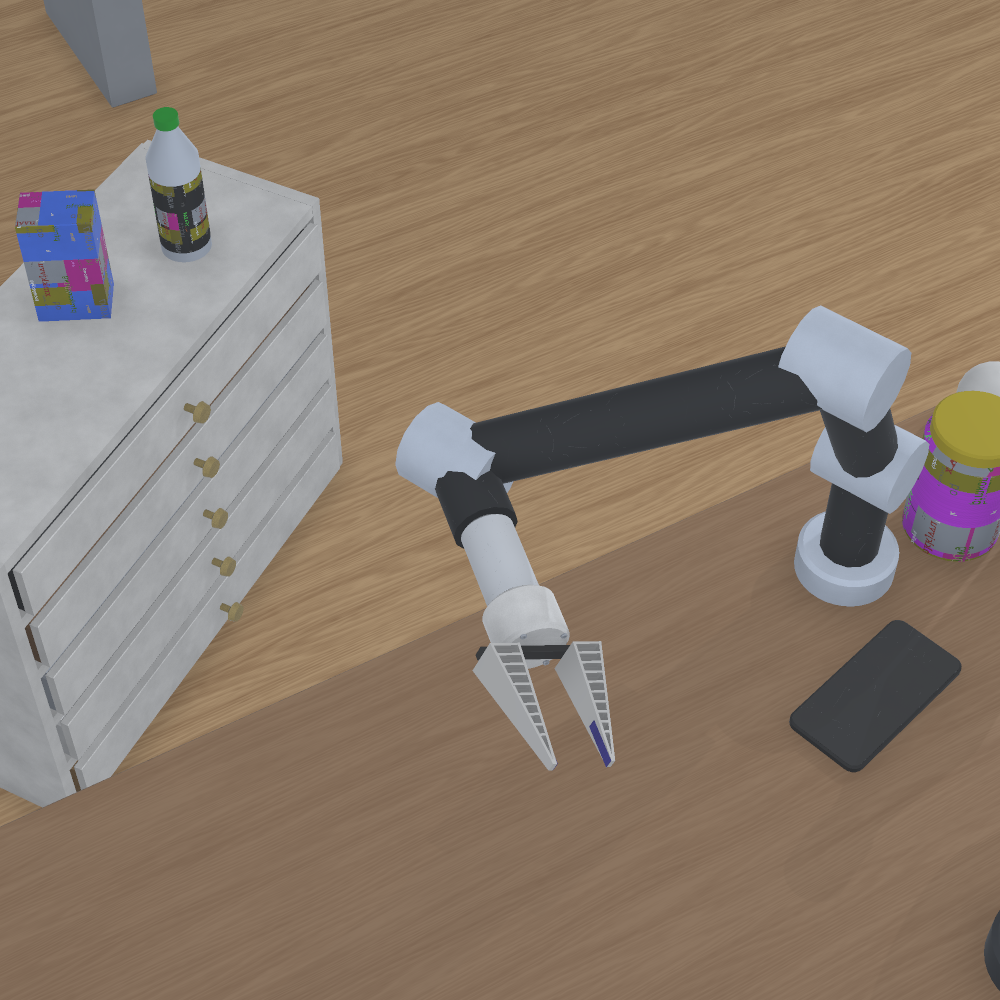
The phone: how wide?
7 centimetres.
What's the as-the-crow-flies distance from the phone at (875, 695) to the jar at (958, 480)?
19 centimetres.
